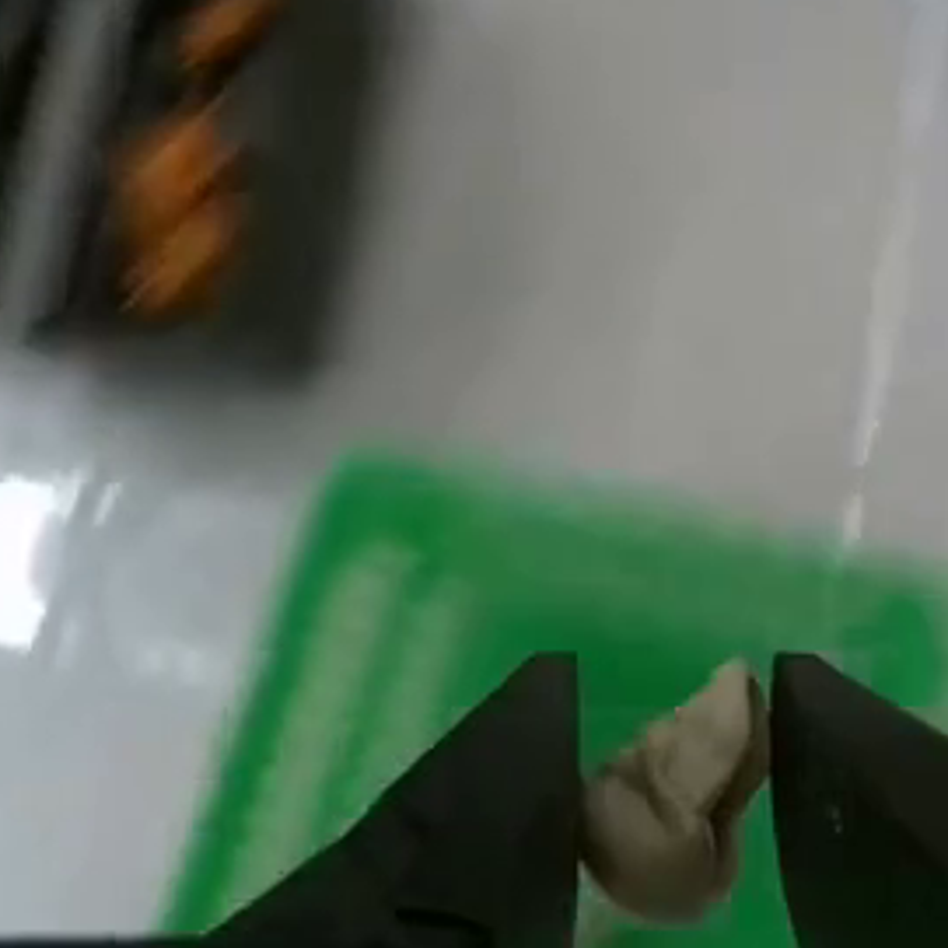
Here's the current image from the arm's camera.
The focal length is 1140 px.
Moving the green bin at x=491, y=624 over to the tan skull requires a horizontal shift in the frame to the right.
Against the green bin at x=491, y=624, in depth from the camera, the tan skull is closer.
